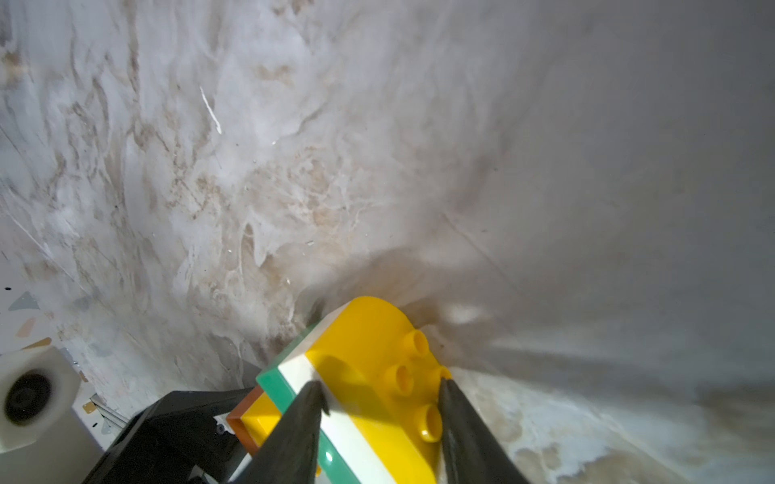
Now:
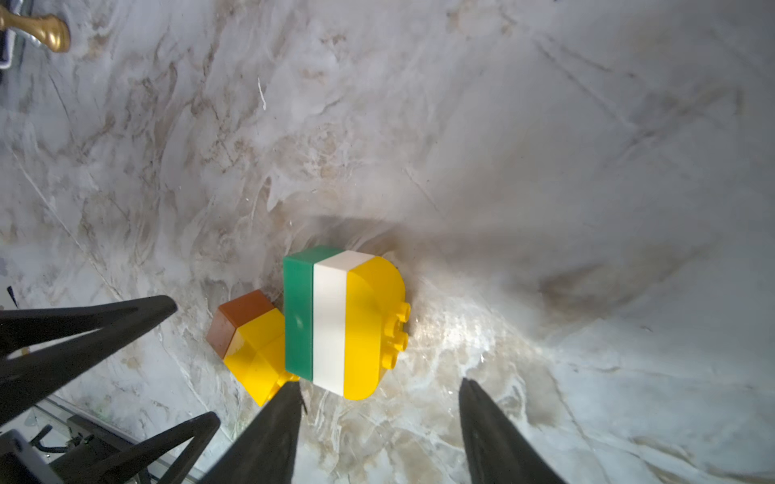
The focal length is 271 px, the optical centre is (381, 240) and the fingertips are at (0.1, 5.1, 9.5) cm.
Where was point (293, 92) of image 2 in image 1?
[252, 104]
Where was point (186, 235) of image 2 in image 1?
[177, 287]
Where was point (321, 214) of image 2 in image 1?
[326, 272]
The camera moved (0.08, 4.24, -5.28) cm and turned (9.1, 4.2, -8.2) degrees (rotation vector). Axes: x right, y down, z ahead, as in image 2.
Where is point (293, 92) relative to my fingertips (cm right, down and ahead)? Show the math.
In image 1: (252, 104)
Lens distortion: small, but non-square pixels can throw off triangulation
Depth ≈ 16.1 cm
Right of the camera ≈ -5.2 cm
Down from the camera ≈ -8.2 cm
Offset = (right, down, depth) - fingertips = (-5.2, -8.2, 16.1) - (0.1, 5.1, 9.5) = (-5.3, -13.3, 6.6) cm
Between the fingers? no
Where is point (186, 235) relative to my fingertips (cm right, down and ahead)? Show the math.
In image 1: (177, 287)
Lens distortion: small
With the camera's turn undone = (177, 287) rotated by (-9.1, -4.2, 8.2) degrees = (128, 303)
Parallax in y = 303 - 235 = 68 px
Pixels from centre = 303 - 240 = 63 px
Depth = (focal length · move down - pixels from centre · move ahead) / parallax = (271 · 4.24 - 63 · (-5.28)) / 68 = (1149.04 - (-332.64)) / 68 = 1481.68 / 68 = 21.8 cm
Right of the camera = (x - centre x) · depth / focal length = (186 - 381) · 21.8 / 271 = -15.7 cm
Down from the camera = (y - centre y) · depth / focal length = (235 - 240) · 21.8 / 271 = -0.4 cm
Offset = (right, down, depth) - fingertips = (-15.7, -0.4, 21.8) - (0.1, 5.1, 9.5) = (-15.8, -5.5, 12.3) cm
Between the fingers? no
